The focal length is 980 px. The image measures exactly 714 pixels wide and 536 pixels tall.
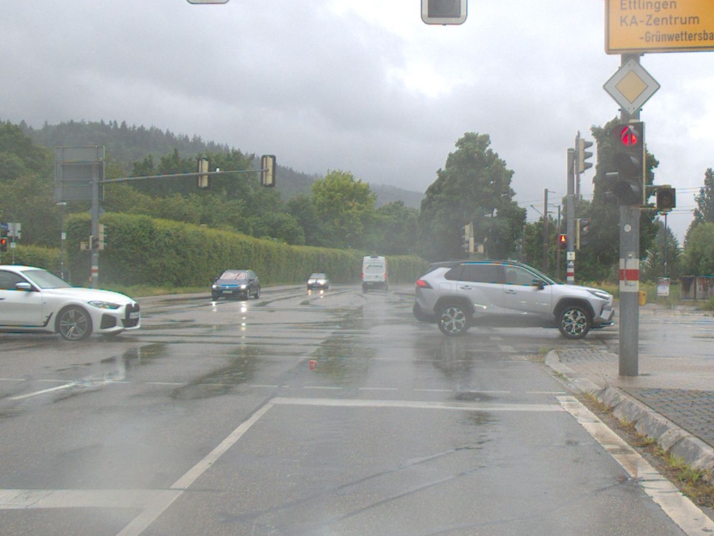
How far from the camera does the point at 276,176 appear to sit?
143 ft

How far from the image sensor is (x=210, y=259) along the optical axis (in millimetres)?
67396

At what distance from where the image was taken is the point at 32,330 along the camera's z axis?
20.1 m

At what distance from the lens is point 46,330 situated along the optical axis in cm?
2004

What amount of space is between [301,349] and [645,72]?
8.27m

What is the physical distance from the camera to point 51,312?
20.1 m

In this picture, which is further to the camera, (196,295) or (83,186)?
(196,295)

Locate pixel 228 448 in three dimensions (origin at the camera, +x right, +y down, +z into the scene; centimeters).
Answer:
(-109, 147, 847)

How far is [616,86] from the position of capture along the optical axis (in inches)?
537

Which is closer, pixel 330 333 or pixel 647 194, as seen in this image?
pixel 330 333

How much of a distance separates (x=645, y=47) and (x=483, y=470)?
8019 mm

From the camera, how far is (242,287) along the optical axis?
5038cm

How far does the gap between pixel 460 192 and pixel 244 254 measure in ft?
84.0

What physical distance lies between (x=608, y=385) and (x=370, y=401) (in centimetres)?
358

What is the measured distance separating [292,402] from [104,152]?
36.7 m

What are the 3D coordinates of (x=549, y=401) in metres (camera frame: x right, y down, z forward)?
(2.25, 1.48, 11.26)

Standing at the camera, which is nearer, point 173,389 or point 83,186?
point 173,389

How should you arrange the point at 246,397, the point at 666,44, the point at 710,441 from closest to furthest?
the point at 710,441 < the point at 246,397 < the point at 666,44

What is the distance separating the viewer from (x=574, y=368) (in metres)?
14.9

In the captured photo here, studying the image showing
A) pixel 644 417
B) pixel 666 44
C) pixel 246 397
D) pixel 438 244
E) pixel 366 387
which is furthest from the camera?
pixel 438 244

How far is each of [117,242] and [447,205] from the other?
19.2 meters

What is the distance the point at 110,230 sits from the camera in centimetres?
5531

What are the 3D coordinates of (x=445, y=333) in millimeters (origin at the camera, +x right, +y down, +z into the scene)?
(1989, 1401, 21965)
